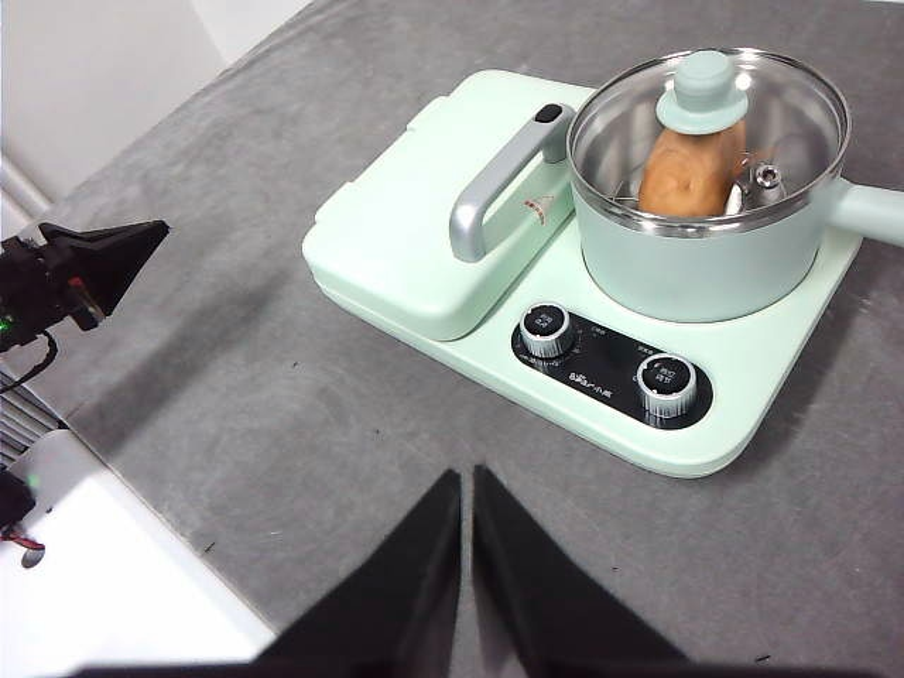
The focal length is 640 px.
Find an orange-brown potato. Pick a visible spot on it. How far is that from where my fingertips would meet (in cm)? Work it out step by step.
Where the fingertips would meet: at (468, 489), depth ~ 12.3 cm
Orange-brown potato: at (692, 170), depth ~ 37.4 cm
Forward = object depth - fingertip depth = 37.4 - 12.3 = 25.1 cm
Right of the fingertips ~ 13.3 cm
Down from the fingertips ~ -12.7 cm
Distance = sqrt(forward**2 + right**2 + down**2) = sqrt(25.1**2 + 13.3**2 + (-12.7)**2) = 31.1 cm
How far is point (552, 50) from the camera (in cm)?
72.5
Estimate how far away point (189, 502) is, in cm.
48.7
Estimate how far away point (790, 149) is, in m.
0.379
